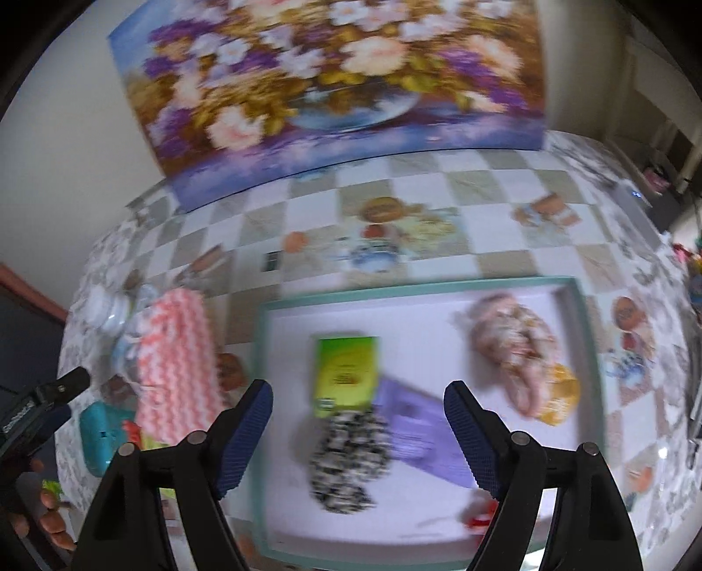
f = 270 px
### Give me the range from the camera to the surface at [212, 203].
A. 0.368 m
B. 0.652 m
A

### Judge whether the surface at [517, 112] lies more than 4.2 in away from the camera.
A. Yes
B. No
A

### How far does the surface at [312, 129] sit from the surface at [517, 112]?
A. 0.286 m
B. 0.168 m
A

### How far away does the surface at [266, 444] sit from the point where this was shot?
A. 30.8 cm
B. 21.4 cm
B

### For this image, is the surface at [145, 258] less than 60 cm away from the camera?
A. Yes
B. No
A

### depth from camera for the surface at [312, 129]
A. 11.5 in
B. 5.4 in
A

